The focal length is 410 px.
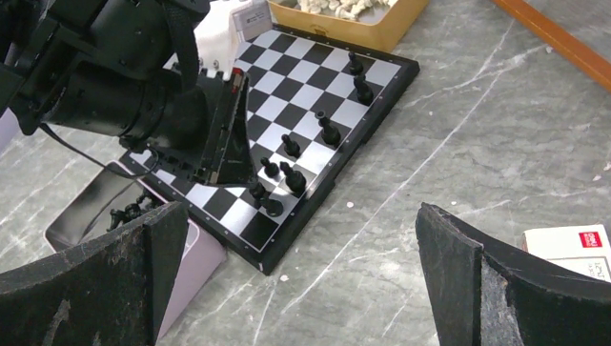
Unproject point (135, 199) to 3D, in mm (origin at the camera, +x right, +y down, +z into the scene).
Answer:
(-207, 32, 510)

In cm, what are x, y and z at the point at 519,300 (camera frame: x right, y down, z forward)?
(3.9, 2.3, 7.4)

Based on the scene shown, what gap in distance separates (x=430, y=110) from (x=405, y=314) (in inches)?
8.36

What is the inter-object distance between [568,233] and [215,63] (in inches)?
11.63

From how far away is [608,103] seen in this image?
0.368 metres

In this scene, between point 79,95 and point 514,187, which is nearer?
point 79,95

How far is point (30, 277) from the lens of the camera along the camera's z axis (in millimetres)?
82

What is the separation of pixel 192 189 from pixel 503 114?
0.341 meters

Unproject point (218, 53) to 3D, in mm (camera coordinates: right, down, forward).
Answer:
(-68, -94, 324)

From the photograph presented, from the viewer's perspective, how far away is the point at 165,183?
0.493 meters

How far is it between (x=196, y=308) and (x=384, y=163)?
23.5 centimetres

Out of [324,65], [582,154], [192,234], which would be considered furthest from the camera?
[324,65]

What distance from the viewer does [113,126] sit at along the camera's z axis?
27.7 cm

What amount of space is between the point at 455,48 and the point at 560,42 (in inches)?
4.30

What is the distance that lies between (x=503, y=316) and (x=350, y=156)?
1.141ft

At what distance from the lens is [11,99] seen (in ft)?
0.757

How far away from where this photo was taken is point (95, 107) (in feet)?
0.853

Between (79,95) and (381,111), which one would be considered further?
(381,111)

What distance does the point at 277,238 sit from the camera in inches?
15.70

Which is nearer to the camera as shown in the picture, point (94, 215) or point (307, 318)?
point (307, 318)

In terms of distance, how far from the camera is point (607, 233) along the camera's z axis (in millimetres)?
315

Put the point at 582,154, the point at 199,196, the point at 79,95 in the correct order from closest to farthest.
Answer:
the point at 79,95 → the point at 582,154 → the point at 199,196

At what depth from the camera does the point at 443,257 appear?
0.117 meters
